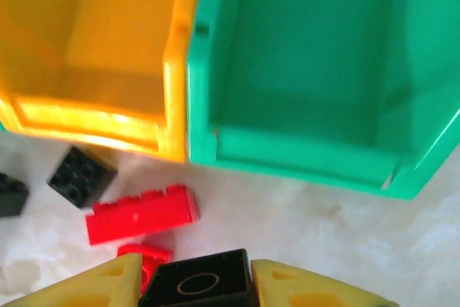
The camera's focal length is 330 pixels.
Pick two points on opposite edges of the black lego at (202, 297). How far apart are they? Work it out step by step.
Real span ≈ 2.9 cm
Endpoints: (141, 297), (257, 297)
Span in pixels = 257 - 141 = 116 px
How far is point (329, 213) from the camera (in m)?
0.20
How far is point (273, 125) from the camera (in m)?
0.21
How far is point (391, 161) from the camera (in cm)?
15.9
